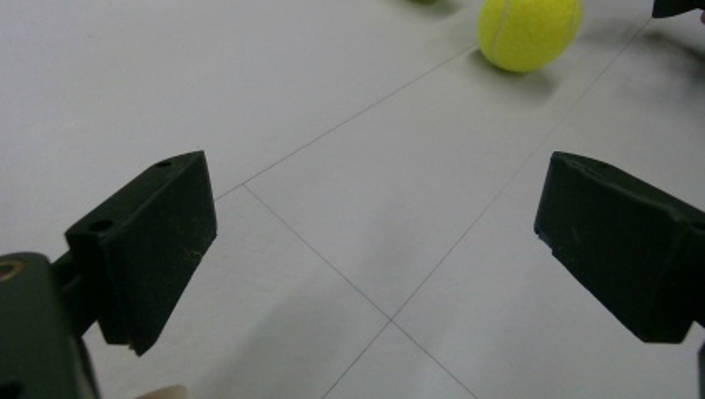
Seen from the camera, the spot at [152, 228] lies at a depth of 7 cm.
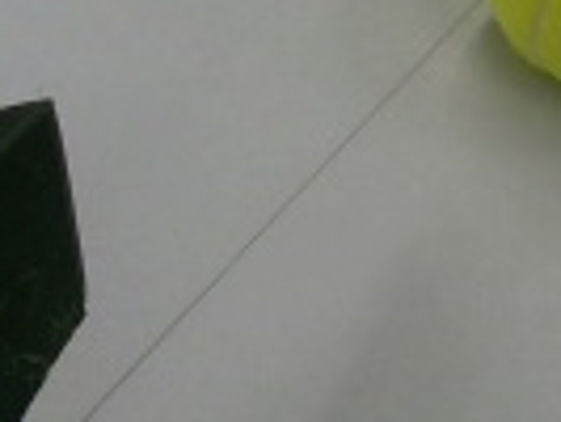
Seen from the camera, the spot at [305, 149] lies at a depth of 20 cm.
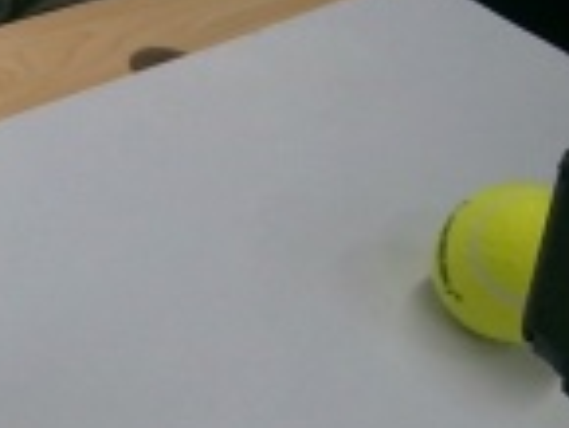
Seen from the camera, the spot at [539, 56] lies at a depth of 64 cm.
